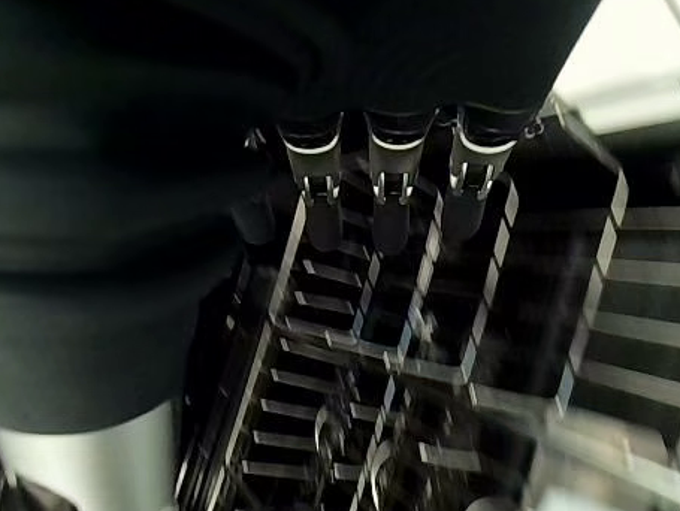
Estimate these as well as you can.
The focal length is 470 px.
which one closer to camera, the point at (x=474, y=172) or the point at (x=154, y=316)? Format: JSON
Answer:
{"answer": "point at (x=154, y=316)"}
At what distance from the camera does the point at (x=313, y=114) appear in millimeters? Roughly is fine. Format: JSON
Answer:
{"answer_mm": 88}
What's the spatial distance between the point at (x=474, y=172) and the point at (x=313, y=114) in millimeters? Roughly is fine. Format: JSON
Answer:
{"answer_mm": 65}
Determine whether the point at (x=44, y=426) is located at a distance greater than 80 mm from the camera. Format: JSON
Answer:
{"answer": true}
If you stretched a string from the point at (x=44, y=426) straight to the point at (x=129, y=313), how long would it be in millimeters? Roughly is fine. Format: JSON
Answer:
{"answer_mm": 46}
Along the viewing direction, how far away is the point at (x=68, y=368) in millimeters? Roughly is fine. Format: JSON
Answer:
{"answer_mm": 91}
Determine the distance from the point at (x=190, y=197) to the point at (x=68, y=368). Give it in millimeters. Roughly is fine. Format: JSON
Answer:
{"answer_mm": 47}
